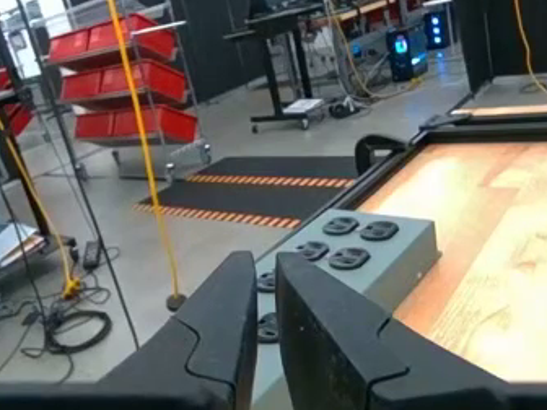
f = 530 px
Question: Estimate the camera's range to the surface at 350,147.
Answer: 3.76 meters

Question: Find the distance between the surface at 407,267 and the camera.
Answer: 0.44 meters

Question: Give the 3D distance separating the surface at 350,147 and the surface at 412,31.
Answer: 1.83 meters

Question: How far do you reckon the surface at 13,305 is from the surface at 43,254?
Answer: 0.41 meters

Question: Quick check: how far is the surface at 407,267 from the surface at 175,104?
Answer: 3.70 meters

